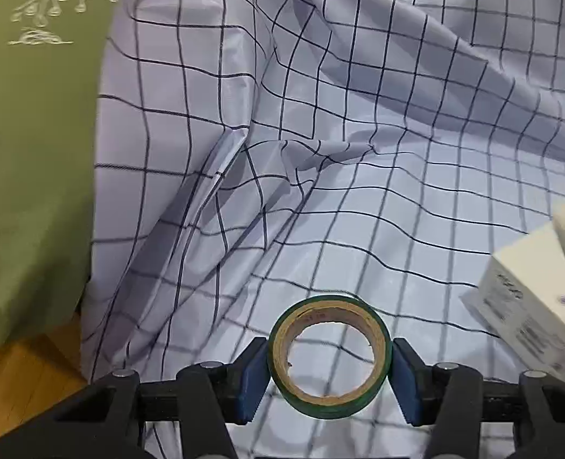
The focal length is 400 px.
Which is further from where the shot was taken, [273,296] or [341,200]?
[341,200]

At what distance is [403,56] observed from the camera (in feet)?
1.22

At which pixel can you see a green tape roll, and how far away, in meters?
(329,358), 0.239 meters

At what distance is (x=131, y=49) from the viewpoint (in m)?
0.23

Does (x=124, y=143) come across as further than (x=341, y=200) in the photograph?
No

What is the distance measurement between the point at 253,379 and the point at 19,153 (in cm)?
16.2

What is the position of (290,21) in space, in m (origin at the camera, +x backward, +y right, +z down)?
(-0.385, 0.003, -0.219)

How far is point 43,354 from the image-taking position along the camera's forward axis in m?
0.90

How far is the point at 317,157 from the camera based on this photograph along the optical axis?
36.9 cm

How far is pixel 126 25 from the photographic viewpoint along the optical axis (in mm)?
232

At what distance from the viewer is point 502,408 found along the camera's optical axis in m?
0.08

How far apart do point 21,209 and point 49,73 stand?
8.1 cm

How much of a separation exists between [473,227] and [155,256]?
0.26 meters

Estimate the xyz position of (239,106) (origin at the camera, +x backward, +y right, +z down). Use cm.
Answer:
(-28.1, -3.3, -8.9)

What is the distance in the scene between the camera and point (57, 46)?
0.647 ft

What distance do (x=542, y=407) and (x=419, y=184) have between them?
12.46 inches

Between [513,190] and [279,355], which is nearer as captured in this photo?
[279,355]

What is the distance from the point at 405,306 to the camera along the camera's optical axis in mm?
267
